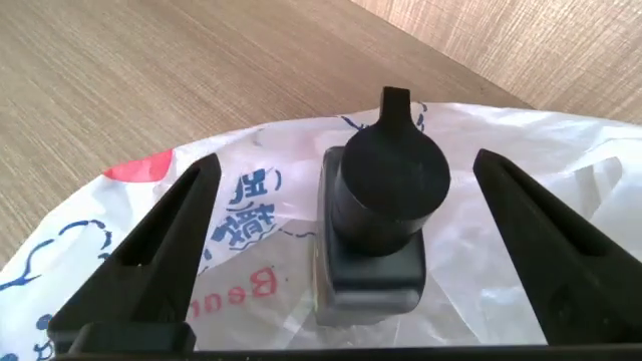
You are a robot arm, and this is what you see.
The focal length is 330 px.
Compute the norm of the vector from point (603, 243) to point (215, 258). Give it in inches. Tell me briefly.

roughly 7.3 in

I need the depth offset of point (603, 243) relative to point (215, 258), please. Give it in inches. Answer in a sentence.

I'd say -4.9 in.

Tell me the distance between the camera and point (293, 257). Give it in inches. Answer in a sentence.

That's 8.3 in.

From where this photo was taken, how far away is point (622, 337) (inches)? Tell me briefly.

Roughly 2.4 in from the viewpoint.

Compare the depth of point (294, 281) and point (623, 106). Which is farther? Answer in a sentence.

Point (623, 106) is further.

